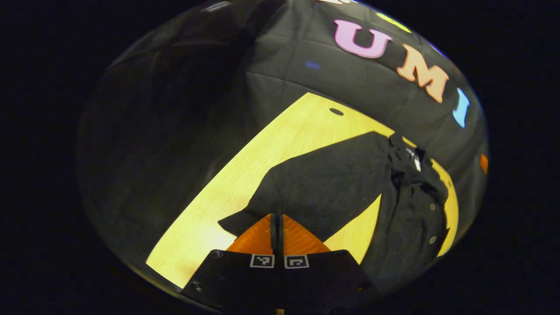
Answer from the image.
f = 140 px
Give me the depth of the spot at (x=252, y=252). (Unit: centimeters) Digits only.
7

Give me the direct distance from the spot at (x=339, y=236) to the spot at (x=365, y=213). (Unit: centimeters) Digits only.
6

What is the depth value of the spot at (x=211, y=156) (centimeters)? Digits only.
64

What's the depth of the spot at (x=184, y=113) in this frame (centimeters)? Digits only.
39

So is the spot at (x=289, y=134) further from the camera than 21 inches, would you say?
No

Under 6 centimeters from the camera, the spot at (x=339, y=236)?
No

